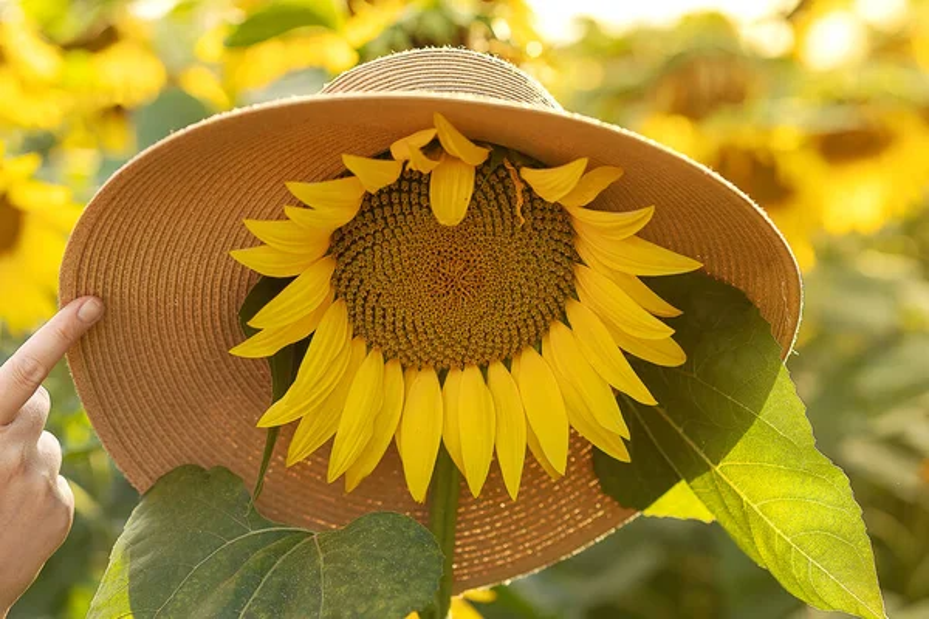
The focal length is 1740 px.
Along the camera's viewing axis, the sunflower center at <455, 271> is 0.970 metres out.
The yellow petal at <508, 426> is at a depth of 0.988 metres.
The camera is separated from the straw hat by 0.967 metres.
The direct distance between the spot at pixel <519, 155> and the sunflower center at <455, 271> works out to 0.084 metres.
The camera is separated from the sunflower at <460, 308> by 0.980 metres.
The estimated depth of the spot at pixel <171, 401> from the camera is 0.995 metres.
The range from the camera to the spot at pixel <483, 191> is 0.951 metres.
